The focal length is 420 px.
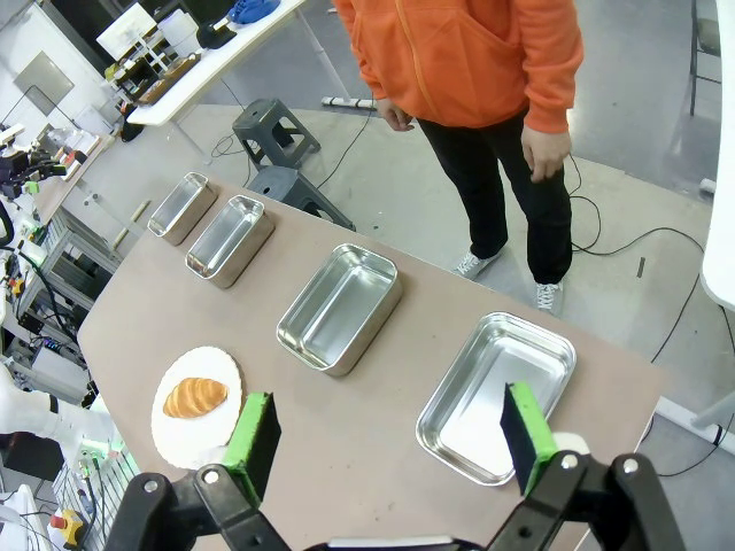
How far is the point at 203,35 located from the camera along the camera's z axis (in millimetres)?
1635

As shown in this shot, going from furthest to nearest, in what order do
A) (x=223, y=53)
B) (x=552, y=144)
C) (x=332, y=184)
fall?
(x=332, y=184)
(x=223, y=53)
(x=552, y=144)

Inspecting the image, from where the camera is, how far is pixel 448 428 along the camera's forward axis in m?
0.478

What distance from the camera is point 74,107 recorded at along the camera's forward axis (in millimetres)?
3986

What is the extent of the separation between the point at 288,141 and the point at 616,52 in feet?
6.610

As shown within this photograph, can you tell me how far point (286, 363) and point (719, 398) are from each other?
50.93 inches

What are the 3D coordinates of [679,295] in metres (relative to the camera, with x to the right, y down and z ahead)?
(1.076, 0.039, 1.151)

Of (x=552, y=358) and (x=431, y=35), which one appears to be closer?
(x=552, y=358)

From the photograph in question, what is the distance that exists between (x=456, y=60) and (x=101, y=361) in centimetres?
101.0

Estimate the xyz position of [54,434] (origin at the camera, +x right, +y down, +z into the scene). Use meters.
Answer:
(-0.780, 0.374, 0.773)

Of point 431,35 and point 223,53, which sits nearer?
point 431,35

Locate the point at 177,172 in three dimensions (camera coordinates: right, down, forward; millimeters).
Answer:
(-1545, -903, 3040)

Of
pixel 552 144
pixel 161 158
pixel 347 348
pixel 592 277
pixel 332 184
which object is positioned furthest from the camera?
pixel 161 158

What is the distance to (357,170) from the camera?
2.168 meters

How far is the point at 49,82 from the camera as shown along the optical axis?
3.589 meters

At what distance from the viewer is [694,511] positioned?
2.676 ft

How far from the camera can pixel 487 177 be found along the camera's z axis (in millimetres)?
1190

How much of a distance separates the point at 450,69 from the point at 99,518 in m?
1.296

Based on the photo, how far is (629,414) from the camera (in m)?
0.396

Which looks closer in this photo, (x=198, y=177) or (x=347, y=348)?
(x=347, y=348)

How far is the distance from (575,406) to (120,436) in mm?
1026

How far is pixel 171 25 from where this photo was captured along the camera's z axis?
9.985ft

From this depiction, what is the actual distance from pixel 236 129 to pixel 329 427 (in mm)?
1885
